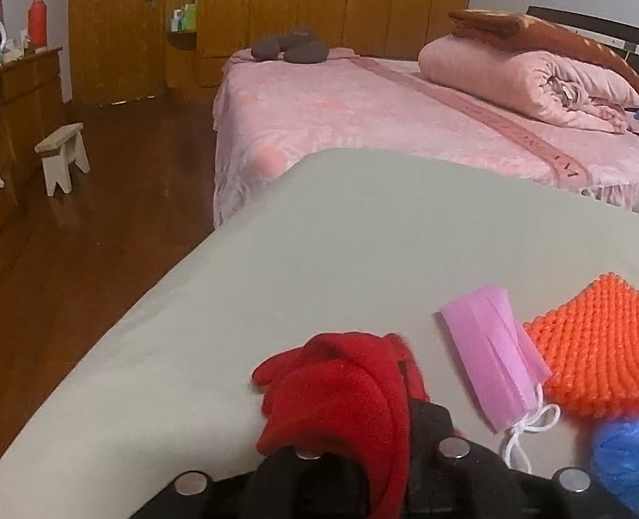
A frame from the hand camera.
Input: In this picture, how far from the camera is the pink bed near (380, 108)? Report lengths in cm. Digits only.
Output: 87.8
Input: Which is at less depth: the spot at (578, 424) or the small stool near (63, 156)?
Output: spot at (578, 424)
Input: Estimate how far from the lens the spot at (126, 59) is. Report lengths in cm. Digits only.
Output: 277.2
